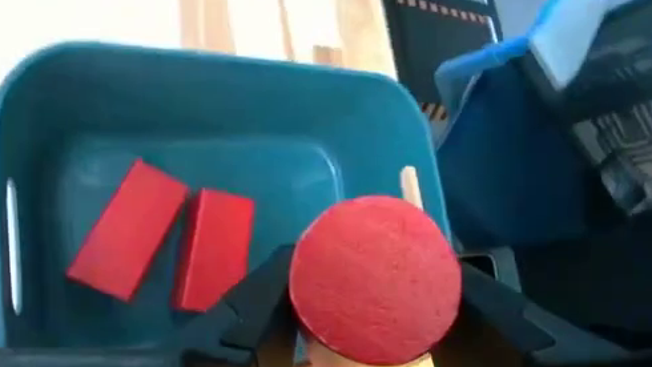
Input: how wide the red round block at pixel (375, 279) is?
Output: 1.1 inches
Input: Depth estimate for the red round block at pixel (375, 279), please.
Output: 2.9 inches
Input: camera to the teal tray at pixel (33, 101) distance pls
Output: 6.4 inches
